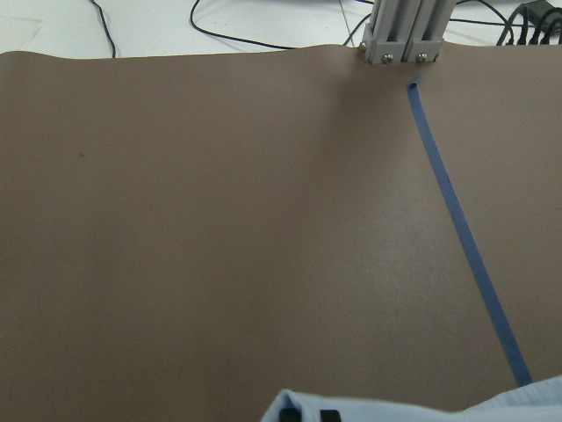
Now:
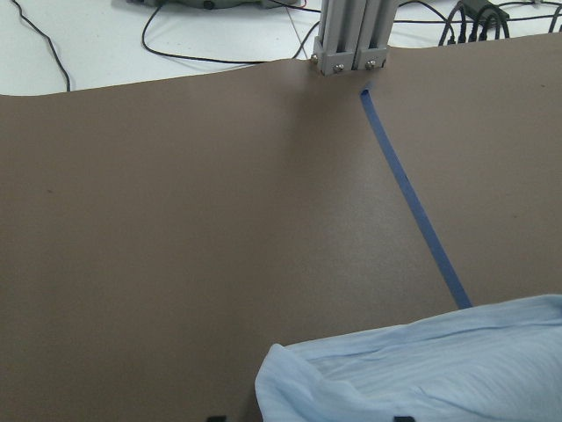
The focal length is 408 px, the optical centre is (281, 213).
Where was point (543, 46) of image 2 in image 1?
out of view
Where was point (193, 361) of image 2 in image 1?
out of view
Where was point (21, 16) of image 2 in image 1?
out of view
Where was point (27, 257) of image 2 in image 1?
out of view
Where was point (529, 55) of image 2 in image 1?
out of view
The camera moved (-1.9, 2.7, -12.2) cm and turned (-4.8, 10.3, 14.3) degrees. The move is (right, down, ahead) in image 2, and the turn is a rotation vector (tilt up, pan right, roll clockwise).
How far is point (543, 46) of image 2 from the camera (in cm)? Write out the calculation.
Match in image 1: out of view, so can't triangulate
Estimated depth ≈ 52.9 cm
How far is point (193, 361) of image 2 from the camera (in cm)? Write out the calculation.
Match in image 1: out of view, so can't triangulate
Estimated depth ≈ 32.0 cm
